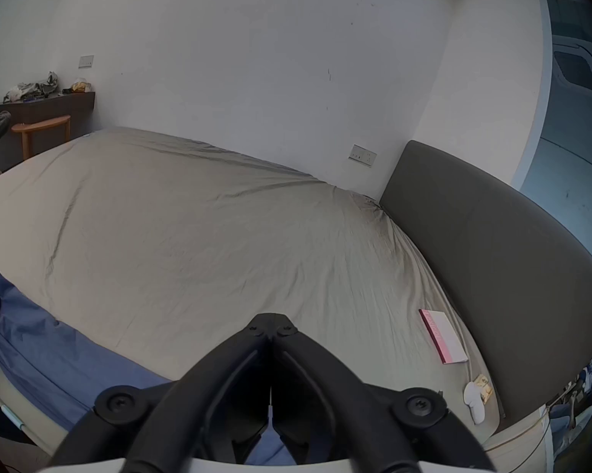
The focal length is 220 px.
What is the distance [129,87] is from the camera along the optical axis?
3.008 ft

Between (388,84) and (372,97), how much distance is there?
14.9 cm

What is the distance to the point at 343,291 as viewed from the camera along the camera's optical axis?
1.899 ft

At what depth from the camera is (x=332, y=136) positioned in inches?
49.11

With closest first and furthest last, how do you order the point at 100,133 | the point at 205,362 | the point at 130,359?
the point at 205,362 → the point at 130,359 → the point at 100,133

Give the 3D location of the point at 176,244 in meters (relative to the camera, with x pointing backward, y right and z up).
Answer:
(-0.486, -0.297, -0.023)

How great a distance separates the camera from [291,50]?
0.937 metres

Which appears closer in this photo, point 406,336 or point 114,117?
point 406,336

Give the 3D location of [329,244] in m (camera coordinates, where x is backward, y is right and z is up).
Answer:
(-0.757, 0.117, -0.030)

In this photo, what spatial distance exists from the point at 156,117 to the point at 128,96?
29.4 cm

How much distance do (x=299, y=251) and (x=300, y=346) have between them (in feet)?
1.899

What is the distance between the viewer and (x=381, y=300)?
607mm

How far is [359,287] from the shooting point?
24.55 inches

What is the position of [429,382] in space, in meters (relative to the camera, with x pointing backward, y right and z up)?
(-0.402, 0.345, -0.367)

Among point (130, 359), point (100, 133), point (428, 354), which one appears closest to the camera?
point (130, 359)

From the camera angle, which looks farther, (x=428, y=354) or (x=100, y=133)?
(x=100, y=133)

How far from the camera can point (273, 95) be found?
1.088 metres

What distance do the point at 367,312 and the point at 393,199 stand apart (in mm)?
973

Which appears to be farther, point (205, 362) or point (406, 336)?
point (406, 336)

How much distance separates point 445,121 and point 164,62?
1.743 m

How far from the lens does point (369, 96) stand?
3.630 feet

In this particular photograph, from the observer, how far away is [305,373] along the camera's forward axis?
67mm

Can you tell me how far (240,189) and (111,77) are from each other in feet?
4.520
